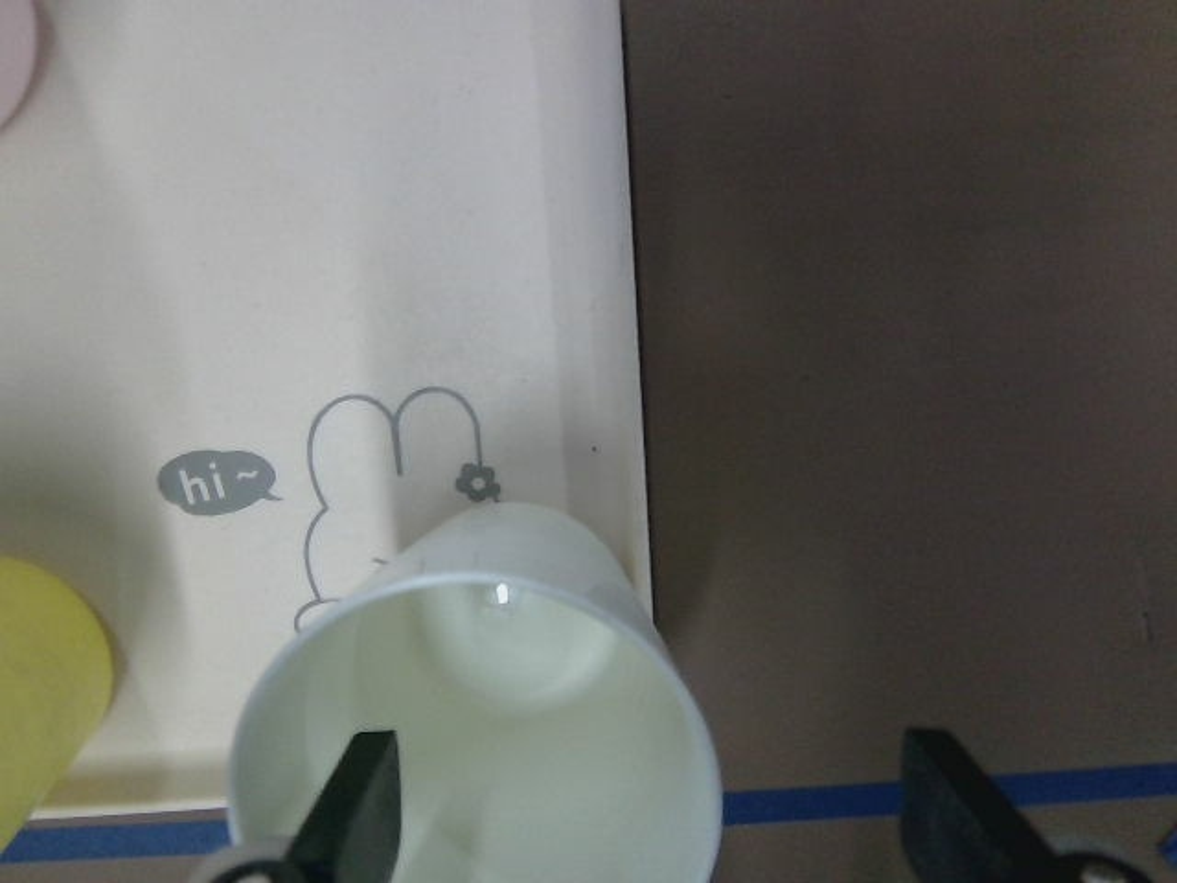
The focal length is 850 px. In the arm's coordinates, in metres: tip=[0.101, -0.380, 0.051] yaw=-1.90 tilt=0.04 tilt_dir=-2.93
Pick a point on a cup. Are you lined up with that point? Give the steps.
Cup: at (501, 644)
Going straight down, the gripper lands at: (659, 750)
Gap right in the image ≈ -0.035 m
Gap up in the image ≈ 0.000 m
Image right, in the arm's axes = (cos(yaw), sin(yaw)) = (cos(-1.90), sin(-1.90)) = (-0.323, -0.946)
Image up, in the arm's axes = (-sin(yaw), cos(yaw)) = (0.946, -0.323)
Move = gap right × image right + gap up × image up = -0.035 × (-0.323, -0.946) + 0.000 × (0.946, -0.323) = (0.011, 0.033) m
Goal = tip + move = (0.101, -0.380) + (0.011, 0.033) = (0.112, -0.347) m
Length of the move = √(0.011² + 0.033²) = 0.035 m
Lined up (within 0.02 m)? 0.035 ≥ 0.02, so no
